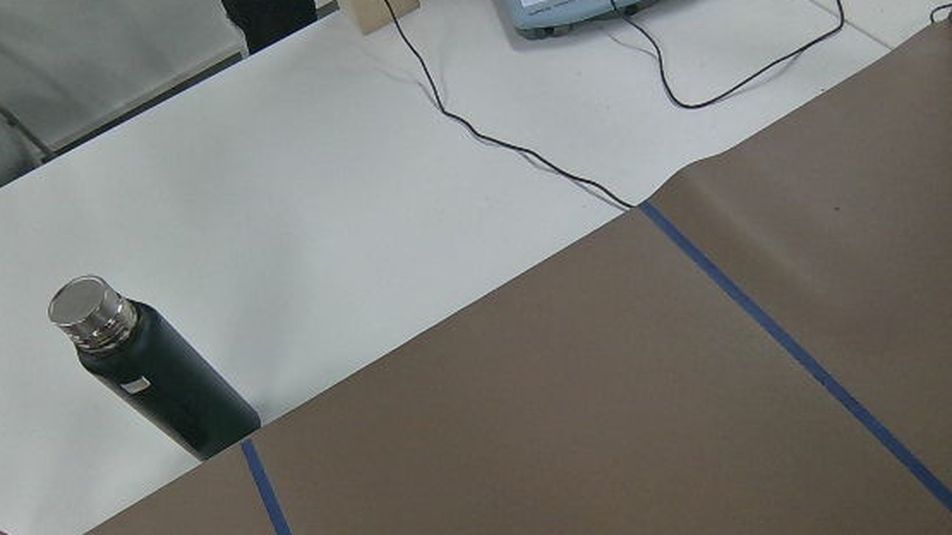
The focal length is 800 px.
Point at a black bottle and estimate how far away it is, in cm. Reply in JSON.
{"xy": [126, 345], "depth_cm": 61.3}
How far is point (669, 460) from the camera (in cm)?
57.9
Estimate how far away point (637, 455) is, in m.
0.587
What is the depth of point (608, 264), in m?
0.685
